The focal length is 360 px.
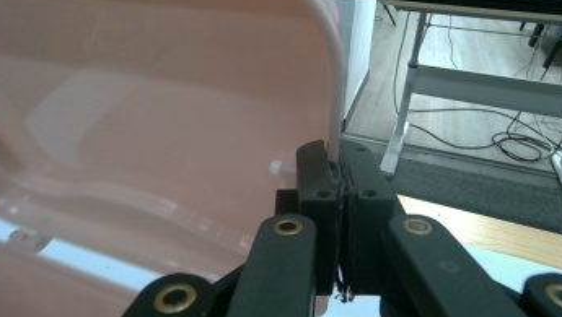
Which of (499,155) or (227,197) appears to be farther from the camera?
(499,155)

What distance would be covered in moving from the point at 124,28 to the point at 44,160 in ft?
0.364

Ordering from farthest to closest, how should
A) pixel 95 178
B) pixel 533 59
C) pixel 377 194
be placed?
1. pixel 533 59
2. pixel 95 178
3. pixel 377 194

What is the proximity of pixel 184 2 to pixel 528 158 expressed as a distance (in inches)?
76.82

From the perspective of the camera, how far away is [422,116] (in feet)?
6.506

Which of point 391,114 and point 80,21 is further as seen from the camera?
point 391,114

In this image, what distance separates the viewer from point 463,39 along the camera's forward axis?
109.78 inches

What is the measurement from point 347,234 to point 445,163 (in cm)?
169.2

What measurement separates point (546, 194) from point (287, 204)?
5.756 ft

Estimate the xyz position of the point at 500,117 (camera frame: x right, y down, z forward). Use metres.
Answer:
(1.284, -0.237, 1.983)

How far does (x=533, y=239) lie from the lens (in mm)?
405

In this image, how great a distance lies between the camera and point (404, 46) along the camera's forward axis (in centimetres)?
286.6

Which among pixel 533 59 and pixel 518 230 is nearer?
pixel 518 230

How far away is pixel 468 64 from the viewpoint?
2.361 metres

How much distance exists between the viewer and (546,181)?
149.7cm

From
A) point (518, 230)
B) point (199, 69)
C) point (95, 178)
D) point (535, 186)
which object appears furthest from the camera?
point (535, 186)

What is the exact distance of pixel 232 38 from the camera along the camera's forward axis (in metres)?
0.138

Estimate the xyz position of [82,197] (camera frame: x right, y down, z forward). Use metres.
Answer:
(-0.116, 0.023, 0.215)

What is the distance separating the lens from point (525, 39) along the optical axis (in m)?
2.756

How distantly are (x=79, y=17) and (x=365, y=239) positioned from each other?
0.166 m

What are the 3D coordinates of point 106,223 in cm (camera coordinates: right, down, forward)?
(-9.9, 3.7, 20.9)

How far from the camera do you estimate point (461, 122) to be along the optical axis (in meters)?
1.931

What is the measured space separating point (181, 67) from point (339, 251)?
0.387 feet
